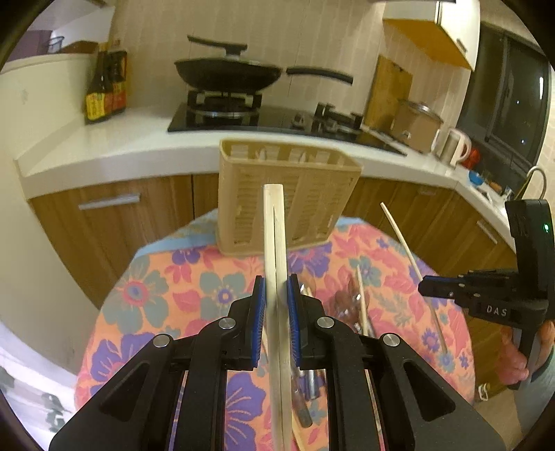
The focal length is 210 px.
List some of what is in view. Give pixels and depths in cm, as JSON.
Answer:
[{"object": "kettle", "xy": [451, 145], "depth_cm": 79.0}, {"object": "black pan", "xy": [225, 73], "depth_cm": 40.0}, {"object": "white counter", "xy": [104, 149], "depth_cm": 27.3}, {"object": "tan slatted utensil basket", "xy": [312, 180], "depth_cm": 25.0}]

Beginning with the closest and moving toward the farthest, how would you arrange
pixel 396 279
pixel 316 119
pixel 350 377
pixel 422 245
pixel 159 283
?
pixel 350 377
pixel 159 283
pixel 396 279
pixel 316 119
pixel 422 245

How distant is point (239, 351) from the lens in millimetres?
65

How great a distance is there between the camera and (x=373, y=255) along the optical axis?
1.191 ft

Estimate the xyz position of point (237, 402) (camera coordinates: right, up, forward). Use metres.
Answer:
(-0.039, -0.171, 0.158)

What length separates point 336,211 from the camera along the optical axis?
1.038ft

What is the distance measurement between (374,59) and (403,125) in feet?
1.360

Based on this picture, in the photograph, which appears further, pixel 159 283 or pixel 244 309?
pixel 159 283

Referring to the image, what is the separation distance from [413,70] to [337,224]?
4.350ft

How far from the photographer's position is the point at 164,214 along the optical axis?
0.390m

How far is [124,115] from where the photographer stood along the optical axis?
497mm

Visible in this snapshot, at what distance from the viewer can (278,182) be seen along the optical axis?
0.237 meters

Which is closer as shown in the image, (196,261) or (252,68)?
(196,261)

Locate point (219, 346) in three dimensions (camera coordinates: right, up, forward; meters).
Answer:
(-0.020, -0.039, 0.063)

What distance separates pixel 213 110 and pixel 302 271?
481 mm

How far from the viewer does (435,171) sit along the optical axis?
0.630 meters

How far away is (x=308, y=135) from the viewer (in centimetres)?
47.0

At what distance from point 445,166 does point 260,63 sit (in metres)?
1.037
